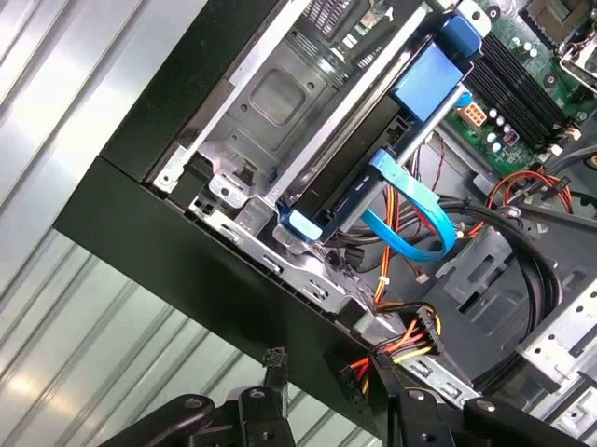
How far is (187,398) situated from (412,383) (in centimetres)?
12.2

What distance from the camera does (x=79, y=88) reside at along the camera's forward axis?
289 mm

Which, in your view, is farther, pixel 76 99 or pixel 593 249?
pixel 76 99

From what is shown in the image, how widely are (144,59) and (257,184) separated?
168 millimetres

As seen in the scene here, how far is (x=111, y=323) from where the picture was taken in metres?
0.338

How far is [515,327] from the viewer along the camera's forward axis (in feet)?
0.804

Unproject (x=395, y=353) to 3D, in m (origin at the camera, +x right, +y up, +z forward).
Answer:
(0.045, -0.058, 0.171)

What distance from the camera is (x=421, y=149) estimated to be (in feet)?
1.053

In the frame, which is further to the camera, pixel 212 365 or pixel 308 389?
pixel 212 365

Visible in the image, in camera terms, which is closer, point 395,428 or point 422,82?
point 395,428

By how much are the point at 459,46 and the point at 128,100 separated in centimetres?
25.0

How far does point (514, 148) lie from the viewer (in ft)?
1.046

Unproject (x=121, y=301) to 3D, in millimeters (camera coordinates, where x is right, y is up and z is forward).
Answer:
(-161, -67, 334)

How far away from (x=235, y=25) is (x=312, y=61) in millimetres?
182

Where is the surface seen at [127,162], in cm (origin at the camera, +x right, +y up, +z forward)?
(-6.5, 2.5, 14.0)

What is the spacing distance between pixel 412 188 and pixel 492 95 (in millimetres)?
197

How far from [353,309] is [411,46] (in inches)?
4.82

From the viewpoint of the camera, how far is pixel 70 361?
343 millimetres

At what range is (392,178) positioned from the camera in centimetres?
16.2

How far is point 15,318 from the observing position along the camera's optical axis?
327mm

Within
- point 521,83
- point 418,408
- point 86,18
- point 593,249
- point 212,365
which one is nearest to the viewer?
point 418,408

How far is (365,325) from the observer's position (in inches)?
6.85

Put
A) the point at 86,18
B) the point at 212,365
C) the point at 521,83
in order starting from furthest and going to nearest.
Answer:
the point at 212,365, the point at 521,83, the point at 86,18
